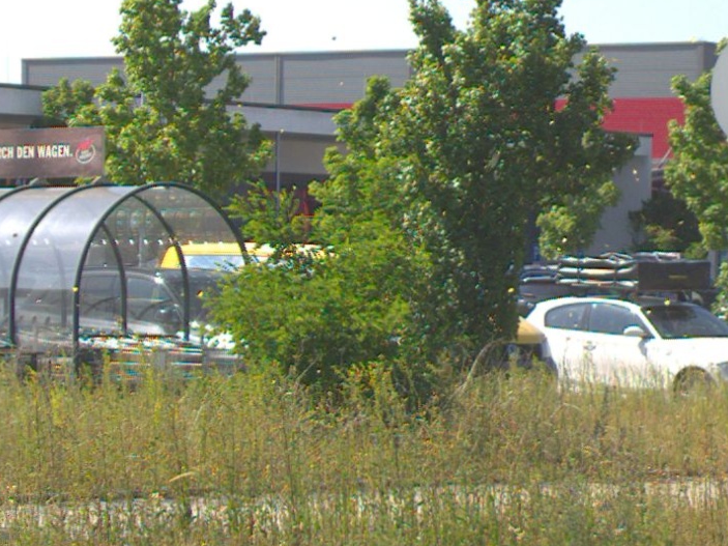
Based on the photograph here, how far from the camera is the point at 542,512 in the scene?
1672 cm

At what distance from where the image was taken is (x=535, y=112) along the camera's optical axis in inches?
1354

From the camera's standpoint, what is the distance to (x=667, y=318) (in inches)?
1658

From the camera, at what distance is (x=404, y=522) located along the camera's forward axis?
1723 cm

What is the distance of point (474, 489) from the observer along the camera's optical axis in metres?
16.2

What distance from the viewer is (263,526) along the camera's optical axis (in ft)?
55.4

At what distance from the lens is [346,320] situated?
81.7ft

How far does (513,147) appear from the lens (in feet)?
115

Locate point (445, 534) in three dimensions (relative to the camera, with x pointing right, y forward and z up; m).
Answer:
(0.37, 16.00, -1.17)

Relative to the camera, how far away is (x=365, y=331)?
25085 millimetres

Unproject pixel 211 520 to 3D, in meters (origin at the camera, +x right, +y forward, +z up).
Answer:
(-0.72, 16.82, -1.17)
